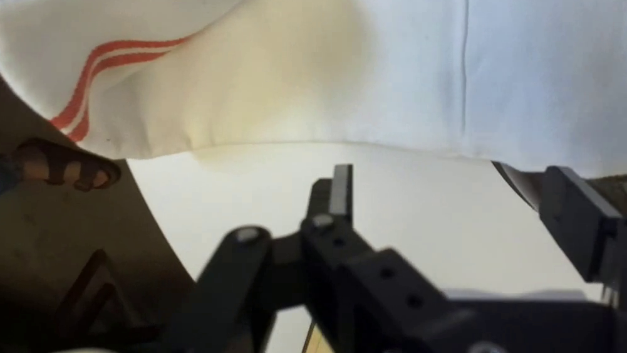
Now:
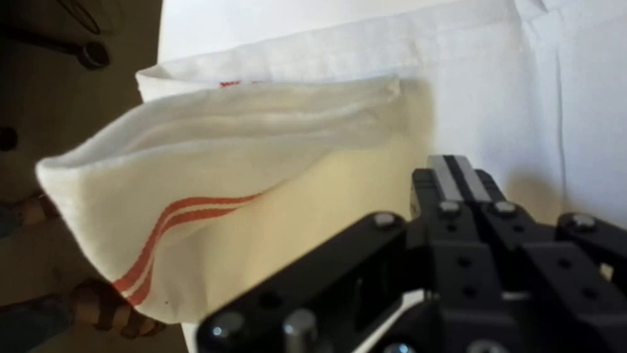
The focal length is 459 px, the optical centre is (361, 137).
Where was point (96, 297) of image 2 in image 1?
[43, 155]
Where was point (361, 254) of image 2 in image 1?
on the gripper
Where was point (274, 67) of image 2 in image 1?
out of view
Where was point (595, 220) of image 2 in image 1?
on the gripper
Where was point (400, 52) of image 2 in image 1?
out of view
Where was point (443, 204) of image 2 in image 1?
on the gripper
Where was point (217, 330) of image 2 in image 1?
on the gripper
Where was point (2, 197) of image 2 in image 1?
out of view
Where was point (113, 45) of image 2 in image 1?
out of view
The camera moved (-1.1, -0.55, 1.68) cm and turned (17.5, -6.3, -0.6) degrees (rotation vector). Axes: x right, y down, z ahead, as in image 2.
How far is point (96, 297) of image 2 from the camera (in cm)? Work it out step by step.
Match in image 1: (43, 155)
Lens distortion: small
With the camera's turn undone = (43, 155) rotated by (-17.5, 6.3, 0.6) degrees = (96, 292)
Disparity in y = 292 − 297 = -5 px, too small to triangulate
Depth by eye ≈ 129.1 cm
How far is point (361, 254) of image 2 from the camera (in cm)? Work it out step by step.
Match in image 1: it moves with the camera, so can't triangulate
Depth by eye ≈ 10.8 cm
